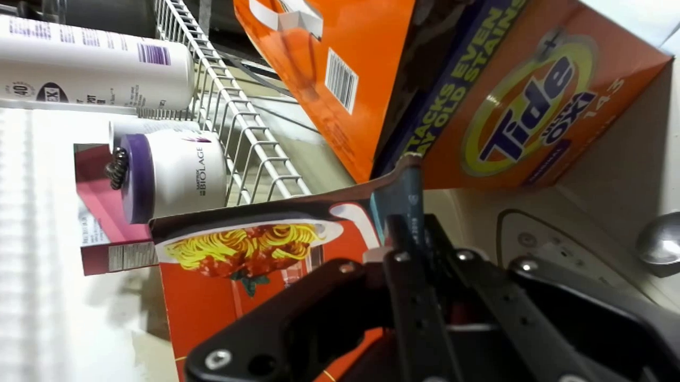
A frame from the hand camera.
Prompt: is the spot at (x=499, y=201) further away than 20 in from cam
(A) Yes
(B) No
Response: (B)

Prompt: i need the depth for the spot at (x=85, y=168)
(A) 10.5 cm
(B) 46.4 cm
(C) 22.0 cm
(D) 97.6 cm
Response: (B)

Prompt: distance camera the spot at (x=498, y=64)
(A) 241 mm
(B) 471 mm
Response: (A)

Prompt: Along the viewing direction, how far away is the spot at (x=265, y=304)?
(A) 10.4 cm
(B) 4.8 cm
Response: (A)

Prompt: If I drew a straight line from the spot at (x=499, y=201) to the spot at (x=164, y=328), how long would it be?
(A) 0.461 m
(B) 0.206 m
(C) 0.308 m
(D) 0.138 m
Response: (A)

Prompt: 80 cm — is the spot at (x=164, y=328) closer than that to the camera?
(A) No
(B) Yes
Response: (B)

